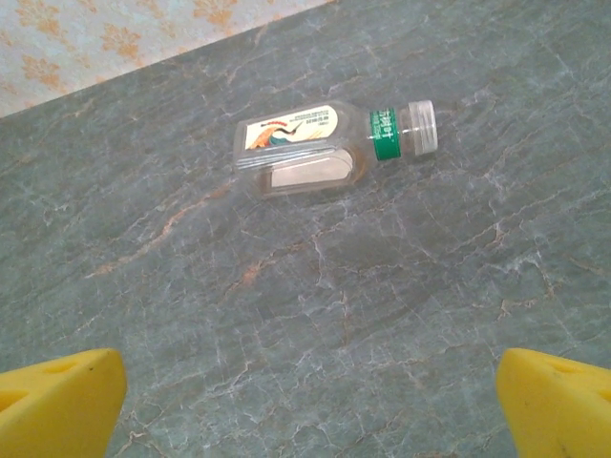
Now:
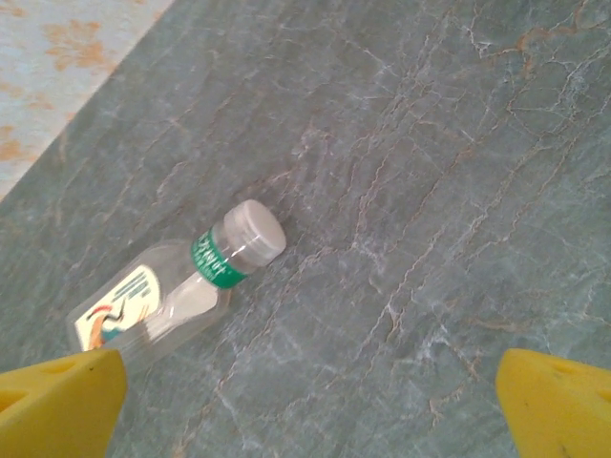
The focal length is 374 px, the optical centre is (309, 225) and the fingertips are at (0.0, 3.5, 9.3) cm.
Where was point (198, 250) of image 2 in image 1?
[377, 114]
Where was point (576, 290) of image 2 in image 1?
out of view
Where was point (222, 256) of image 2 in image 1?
[396, 126]
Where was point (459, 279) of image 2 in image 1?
[567, 225]
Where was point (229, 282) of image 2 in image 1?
[385, 152]
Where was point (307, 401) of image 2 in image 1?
[393, 268]
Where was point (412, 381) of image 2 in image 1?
[494, 282]
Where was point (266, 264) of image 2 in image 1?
[408, 161]
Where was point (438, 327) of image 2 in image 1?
[534, 252]
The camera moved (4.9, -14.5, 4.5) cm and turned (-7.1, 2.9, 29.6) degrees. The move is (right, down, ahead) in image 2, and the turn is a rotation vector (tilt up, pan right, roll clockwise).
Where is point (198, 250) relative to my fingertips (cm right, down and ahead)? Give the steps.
In image 1: (377, 114)
Lens distortion: small
Corrected for the turn = (377, 114) rotated by (7.1, -2.9, -29.6) degrees = (283, 48)
Disparity in y = 48 - 250 = -202 px
Pixels from centre = 48 - 225 = -177 px
Depth = (focal length * move down - pixels from centre * move ahead) / disparity = (374 * (-14.5) - (-177) * 4.5) / (-202) = (-5423 - (-796.5)) / (-202) = -4626.5 / (-202) = 22.9 cm
Right of the camera = (x - centre x) * depth / focal length = (198 - 309) * 22.9 / 374 = -6.8 cm
Down from the camera = (y - centre y) * depth / focal length = (250 - 225) * 22.9 / 374 = 1.5 cm
From the fingertips = (right, down, depth) - fingertips = (-6.8, 1.5, 22.9) - (0.0, 3.5, 9.3) = (-6.8, -2.0, 13.6) cm
Between the fingers? no
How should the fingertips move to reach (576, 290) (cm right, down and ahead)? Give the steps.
In image 1: out of view, so can't triangulate
Depth by eye: about 18.7 cm
Right of the camera: about 13.5 cm
Down from the camera: about 3.3 cm
From the fingertips = (right, down, depth) - fingertips = (13.5, 3.3, 18.7) - (0.0, 3.5, 9.3) = (13.5, -0.2, 9.4) cm
Between the fingers? no
